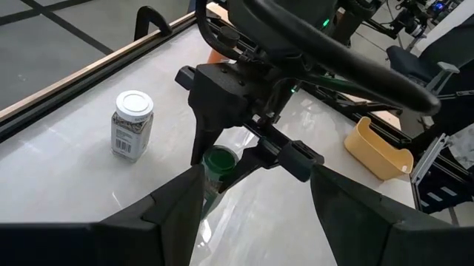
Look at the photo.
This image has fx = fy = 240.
(1) If the white-lidded jar at (132, 117) and the green-lidded jar at (219, 158) swapped places, on which side of the white-lidded jar at (132, 117) would the green-lidded jar at (219, 158) then be in the image, right or left?
Solution: left
(2) If the green-lidded jar at (219, 158) and the lid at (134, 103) swapped places, on which side of the green-lidded jar at (219, 158) would the lid then be in the image, left or right?
Solution: right
(3) If the image is read out row by row starting from the top, is the lid reached after the green-lidded jar at (219, 158)?
Solution: no
(4) Say the lid is blown leftward. Does it drift toward the edge or the middle of the image?
Solution: the edge
(5) With the least rotation, the arm should get the white-lidded jar at (132, 117) off the edge of the image. Should the camera yaw left or right?
Solution: right
